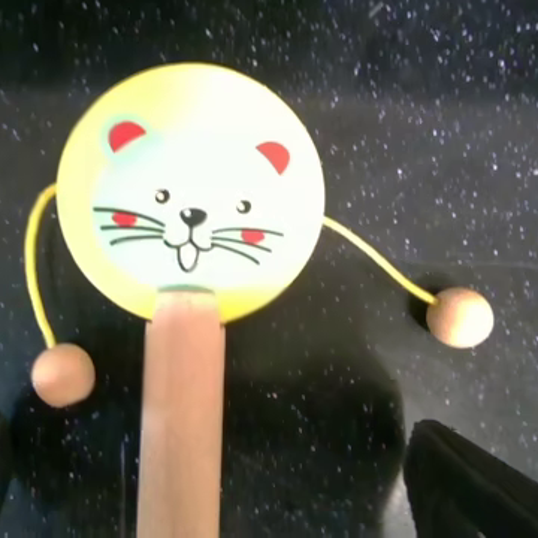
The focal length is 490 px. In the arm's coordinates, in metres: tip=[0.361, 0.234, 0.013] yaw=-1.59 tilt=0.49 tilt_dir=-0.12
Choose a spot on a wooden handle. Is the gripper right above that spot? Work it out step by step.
Wooden handle: at (184, 419)
Going straight down, the gripper lands at: (211, 423)
Error right in the picture ≈ -0.005 m
Error up in the picture ≈ 0.005 m
Picture right, in the arm's axes = (cos(yaw), sin(yaw)) = (cos(-1.59), sin(-1.59)) = (-0.019, -1.000)
Picture up, in the arm's axes = (-sin(yaw), cos(yaw)) = (1.000, -0.019)
Move = error right × picture right + error up × picture up = -0.005 × (-0.019, -1.000) + 0.005 × (1.000, -0.019) = (0.005, 0.005) m
Goal = tip + move = (0.361, 0.234) + (0.005, 0.005) = (0.366, 0.239) m
Distance to move = √(0.005² + 0.005²) = 0.007 m
Lined up (within 0.02 m)? 0.007 < 0.02, so yes
